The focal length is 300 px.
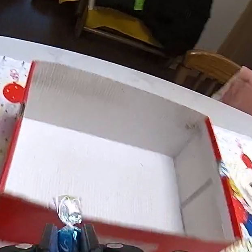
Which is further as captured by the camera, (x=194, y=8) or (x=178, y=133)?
(x=194, y=8)

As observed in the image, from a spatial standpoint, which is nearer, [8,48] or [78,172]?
[78,172]

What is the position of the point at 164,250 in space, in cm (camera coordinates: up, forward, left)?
(-13.9, 32.4, -4.8)

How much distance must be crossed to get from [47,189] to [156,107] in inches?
7.89

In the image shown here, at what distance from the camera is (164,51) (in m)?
2.19

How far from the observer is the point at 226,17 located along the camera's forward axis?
2179 millimetres

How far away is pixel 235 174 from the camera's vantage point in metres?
0.59

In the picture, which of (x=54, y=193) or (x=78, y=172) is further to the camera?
(x=78, y=172)

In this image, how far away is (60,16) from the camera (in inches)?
89.21

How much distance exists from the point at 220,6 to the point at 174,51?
522mm

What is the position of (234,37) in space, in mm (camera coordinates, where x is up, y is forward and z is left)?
(729, 2318, -907)

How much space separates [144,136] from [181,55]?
188.5 centimetres

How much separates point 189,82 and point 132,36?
122.4 centimetres

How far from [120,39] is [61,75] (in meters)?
1.80

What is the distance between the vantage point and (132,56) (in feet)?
7.29

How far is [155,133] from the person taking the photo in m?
0.49

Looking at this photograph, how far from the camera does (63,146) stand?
1.448ft

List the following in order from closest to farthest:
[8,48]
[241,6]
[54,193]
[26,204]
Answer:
[26,204] → [54,193] → [8,48] → [241,6]

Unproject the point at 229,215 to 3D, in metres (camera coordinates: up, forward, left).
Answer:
(-0.107, 0.352, -0.133)

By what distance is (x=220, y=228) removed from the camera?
36.1 centimetres

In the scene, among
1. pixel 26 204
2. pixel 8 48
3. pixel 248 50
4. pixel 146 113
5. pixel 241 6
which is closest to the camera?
pixel 26 204

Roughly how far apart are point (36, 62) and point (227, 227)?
322mm

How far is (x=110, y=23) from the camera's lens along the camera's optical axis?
79.88 inches
